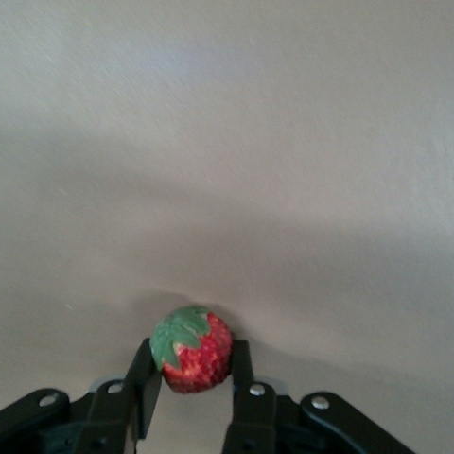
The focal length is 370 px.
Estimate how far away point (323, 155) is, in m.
0.15
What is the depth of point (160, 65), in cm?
14.3
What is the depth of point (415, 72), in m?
0.14
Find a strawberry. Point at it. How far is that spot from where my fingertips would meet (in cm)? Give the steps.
Where the fingertips would meet: pixel (197, 361), depth ~ 16.4 cm
Strawberry: pixel (191, 340), depth ~ 13.6 cm
Ahead = object depth - fingertip depth = 13.6 - 16.4 = -2.8 cm
Right of the fingertips ~ 0.0 cm
Down from the fingertips ~ -1.8 cm
Distance = sqrt(ahead**2 + right**2 + down**2) = sqrt((-2.8)**2 + 0.0**2 + (-1.8)**2) = 3.3 cm
